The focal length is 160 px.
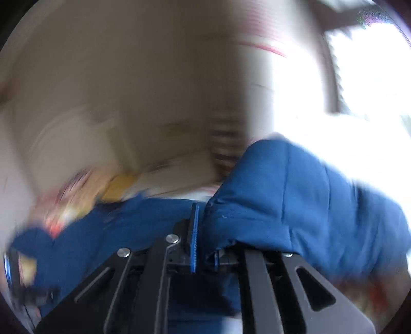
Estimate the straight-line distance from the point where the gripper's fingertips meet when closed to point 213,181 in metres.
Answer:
0.601

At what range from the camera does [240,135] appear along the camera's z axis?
702 millimetres

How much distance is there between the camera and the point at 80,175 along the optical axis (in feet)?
2.895

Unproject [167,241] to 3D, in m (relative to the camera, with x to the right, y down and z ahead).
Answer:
(-0.019, 0.038, 0.076)

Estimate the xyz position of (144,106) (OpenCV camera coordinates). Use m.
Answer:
(-0.381, -0.402, 0.923)

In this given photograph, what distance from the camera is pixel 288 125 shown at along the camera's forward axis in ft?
1.099

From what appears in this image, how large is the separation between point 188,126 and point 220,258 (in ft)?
3.265

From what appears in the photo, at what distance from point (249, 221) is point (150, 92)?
1.027 meters

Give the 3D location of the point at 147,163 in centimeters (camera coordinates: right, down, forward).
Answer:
(-40.4, -4.3, 107.4)

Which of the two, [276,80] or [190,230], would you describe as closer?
[190,230]

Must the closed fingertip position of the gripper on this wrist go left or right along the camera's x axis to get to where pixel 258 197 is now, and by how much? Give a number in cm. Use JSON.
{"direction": "right", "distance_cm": 3.2}

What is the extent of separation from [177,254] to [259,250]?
4.0 cm

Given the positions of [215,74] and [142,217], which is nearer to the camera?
[142,217]

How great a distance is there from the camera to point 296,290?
0.040 m

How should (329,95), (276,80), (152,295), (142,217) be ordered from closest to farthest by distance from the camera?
(152,295) → (276,80) → (142,217) → (329,95)

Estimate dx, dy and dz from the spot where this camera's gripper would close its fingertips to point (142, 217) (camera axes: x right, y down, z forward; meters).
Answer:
(-0.138, 0.068, 0.191)

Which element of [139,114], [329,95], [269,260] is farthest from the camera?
[139,114]

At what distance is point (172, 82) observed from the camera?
0.876 m

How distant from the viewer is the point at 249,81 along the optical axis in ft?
0.949

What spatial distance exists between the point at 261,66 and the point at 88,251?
54.1cm

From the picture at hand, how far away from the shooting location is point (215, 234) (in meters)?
0.079

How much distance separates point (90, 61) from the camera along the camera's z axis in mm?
730

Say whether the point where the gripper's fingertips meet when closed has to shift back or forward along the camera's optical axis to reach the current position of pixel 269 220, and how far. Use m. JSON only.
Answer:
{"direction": "back", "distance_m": 0.046}

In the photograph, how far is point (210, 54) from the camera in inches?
24.13

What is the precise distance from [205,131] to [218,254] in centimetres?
99.8

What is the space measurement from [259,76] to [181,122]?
775 mm
